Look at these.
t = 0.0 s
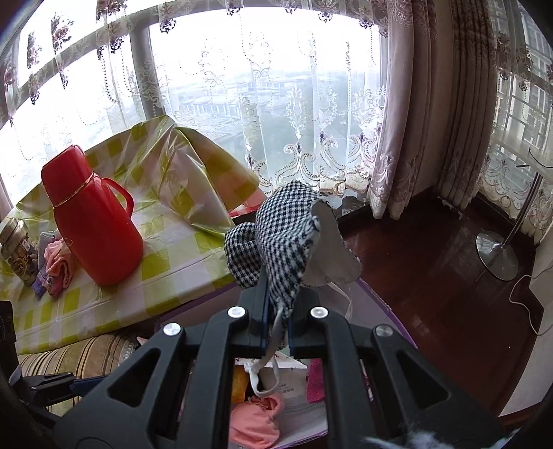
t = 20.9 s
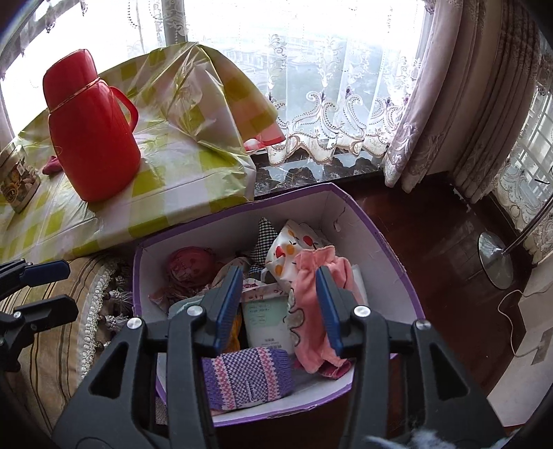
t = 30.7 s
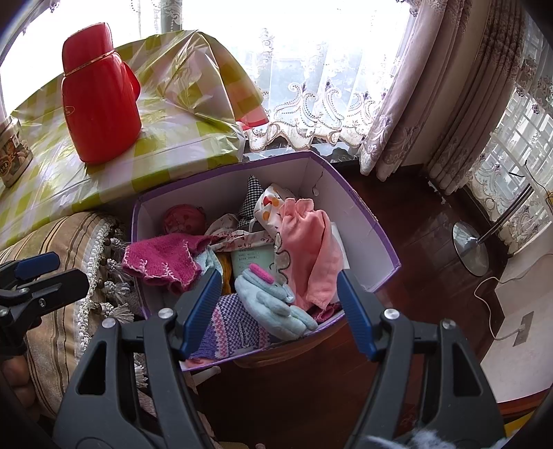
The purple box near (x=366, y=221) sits 0.293 meters from the camera.
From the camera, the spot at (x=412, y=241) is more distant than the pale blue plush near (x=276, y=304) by 0.906 meters.
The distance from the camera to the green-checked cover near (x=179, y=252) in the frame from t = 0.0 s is 0.323 meters.
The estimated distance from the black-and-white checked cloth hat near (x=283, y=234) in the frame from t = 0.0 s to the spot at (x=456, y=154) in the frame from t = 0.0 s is 1.502 meters.
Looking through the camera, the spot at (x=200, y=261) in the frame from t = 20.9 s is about 0.297 meters away.
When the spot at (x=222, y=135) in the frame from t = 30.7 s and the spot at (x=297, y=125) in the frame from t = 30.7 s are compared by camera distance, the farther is the spot at (x=297, y=125) in the frame from t = 30.7 s.
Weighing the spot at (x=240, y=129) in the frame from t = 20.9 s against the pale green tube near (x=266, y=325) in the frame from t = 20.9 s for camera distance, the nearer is the pale green tube near (x=266, y=325) in the frame from t = 20.9 s.
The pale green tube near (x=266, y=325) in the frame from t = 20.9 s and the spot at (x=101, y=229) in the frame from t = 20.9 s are 0.259 meters apart.
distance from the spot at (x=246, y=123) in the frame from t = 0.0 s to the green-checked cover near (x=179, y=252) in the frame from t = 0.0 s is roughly 0.563 meters
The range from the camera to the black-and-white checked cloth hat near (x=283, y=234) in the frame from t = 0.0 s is 0.091 meters.
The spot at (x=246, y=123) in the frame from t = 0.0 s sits 0.722 meters from the camera.
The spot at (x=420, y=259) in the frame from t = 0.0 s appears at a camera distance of 1.009 meters.
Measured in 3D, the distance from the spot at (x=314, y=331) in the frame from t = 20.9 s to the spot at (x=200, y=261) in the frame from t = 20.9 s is 0.189 meters.
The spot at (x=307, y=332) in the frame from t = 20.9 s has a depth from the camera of 0.216 meters.
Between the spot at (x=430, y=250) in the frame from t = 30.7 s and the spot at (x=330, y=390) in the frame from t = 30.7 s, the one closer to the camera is the spot at (x=330, y=390) in the frame from t = 30.7 s.
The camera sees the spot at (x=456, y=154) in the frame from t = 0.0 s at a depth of 0.978 meters.
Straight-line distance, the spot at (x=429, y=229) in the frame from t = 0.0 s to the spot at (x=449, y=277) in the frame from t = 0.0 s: 0.382 meters.
